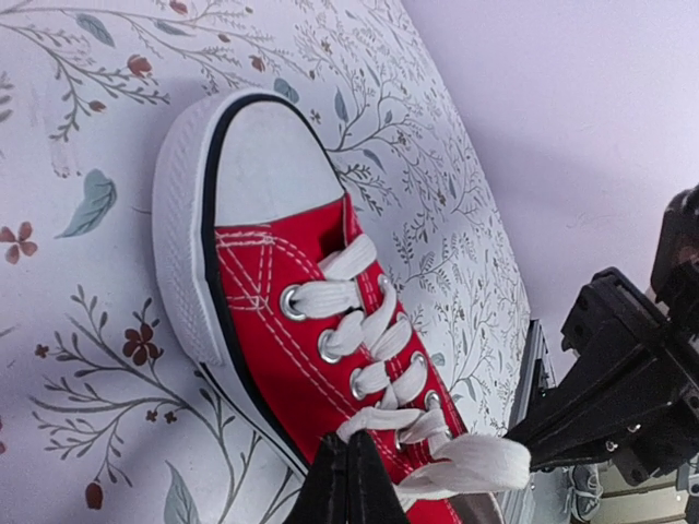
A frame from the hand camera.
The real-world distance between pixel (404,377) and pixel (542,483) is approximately 50.9 cm.
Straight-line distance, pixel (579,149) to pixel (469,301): 38.7 cm.
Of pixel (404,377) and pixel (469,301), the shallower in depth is pixel (404,377).
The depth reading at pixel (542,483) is 43.3 cm.
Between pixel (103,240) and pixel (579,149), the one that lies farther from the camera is pixel (579,149).
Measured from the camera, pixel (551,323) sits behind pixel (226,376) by 53.0 cm.
